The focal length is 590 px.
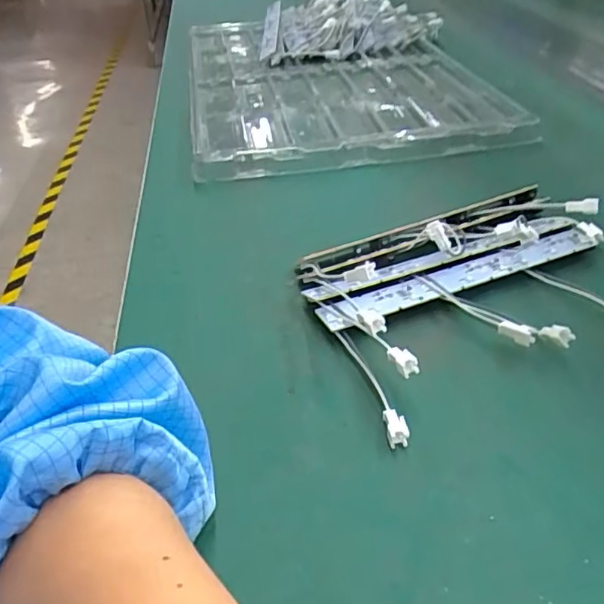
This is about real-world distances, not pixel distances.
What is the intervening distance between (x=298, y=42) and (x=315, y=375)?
612 millimetres

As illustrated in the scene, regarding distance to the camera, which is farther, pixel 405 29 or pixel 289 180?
pixel 405 29

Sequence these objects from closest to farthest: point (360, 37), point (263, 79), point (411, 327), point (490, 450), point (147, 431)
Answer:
point (147, 431) < point (490, 450) < point (411, 327) < point (263, 79) < point (360, 37)

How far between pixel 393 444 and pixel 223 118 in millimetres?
455

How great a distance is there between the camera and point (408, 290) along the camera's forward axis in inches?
14.22

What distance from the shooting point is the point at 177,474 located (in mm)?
223

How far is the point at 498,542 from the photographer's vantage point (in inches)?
9.41

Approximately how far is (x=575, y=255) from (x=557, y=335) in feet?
0.319

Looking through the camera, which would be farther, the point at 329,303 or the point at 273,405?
the point at 329,303

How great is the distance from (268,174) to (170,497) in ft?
1.125

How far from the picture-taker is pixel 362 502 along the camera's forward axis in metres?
0.257

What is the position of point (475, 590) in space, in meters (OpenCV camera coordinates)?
(0.066, 0.109, 0.223)

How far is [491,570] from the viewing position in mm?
229

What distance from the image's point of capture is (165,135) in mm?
631

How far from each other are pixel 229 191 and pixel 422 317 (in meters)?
0.221

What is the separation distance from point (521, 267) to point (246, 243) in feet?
0.634

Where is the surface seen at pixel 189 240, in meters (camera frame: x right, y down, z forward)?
(-0.084, -0.047, 0.444)

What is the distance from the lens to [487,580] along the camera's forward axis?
0.226 metres

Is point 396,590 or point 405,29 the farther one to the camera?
point 405,29

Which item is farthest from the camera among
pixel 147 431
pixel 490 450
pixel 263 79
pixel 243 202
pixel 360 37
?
pixel 360 37

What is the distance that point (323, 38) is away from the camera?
77.8cm

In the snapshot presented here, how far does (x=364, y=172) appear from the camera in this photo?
0.516 metres

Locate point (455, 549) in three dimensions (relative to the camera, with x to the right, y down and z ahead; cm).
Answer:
(6.1, 9.9, 23.7)
